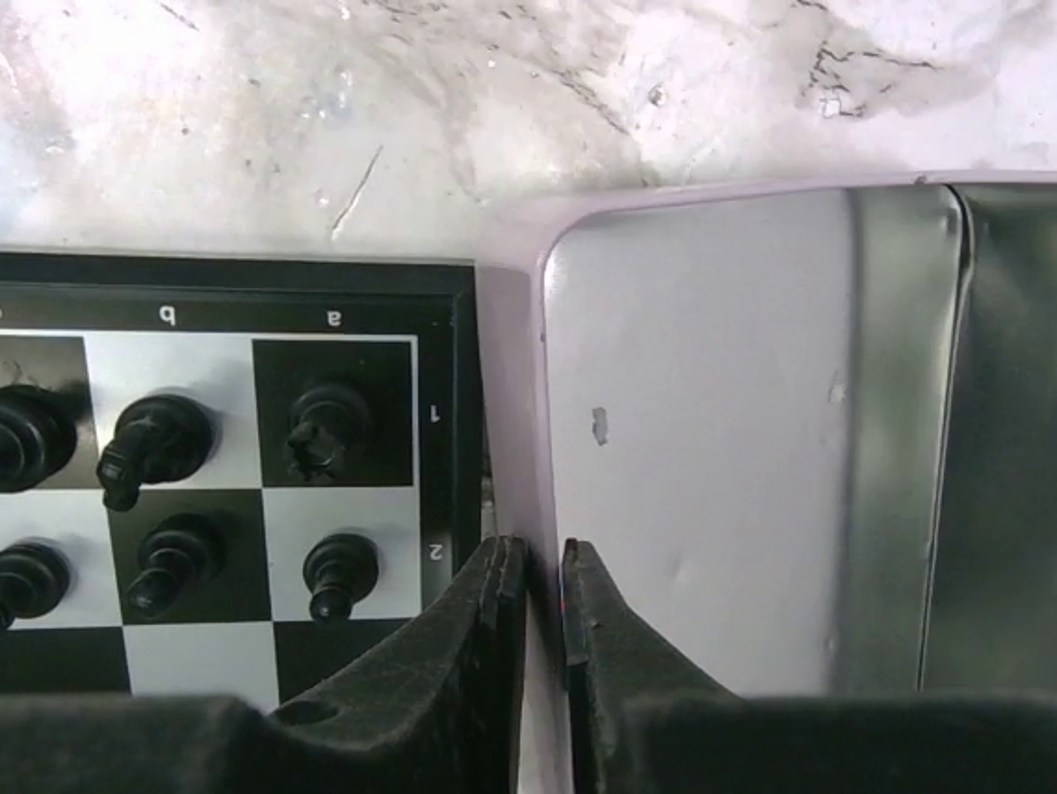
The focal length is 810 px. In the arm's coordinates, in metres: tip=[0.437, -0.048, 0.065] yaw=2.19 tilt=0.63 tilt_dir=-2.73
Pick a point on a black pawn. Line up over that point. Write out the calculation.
Black pawn: at (26, 568)
Where the gripper would land: (520, 478)
Gap right in the picture ≈ -0.103 m
Gap up in the picture ≈ -0.007 m
Picture right, in the arm's axes = (cos(yaw), sin(yaw)) = (cos(2.19), sin(2.19)) = (-0.580, 0.814)
Picture up, in the arm's axes = (-sin(yaw), cos(yaw)) = (-0.814, -0.580)
Move = gap right * picture right + gap up * picture up = -0.103 * (-0.580, 0.814) + (-0.007) * (-0.814, -0.580) = (0.065, -0.080) m
New position = tip + move = (0.437, -0.048) + (0.065, -0.080) = (0.502, -0.128) m
Length of the move = sqrt(0.065^2 + (-0.080)^2) = 0.103 m
Lined up to begin with (within 0.02 m)? 0.103 >= 0.02, so no
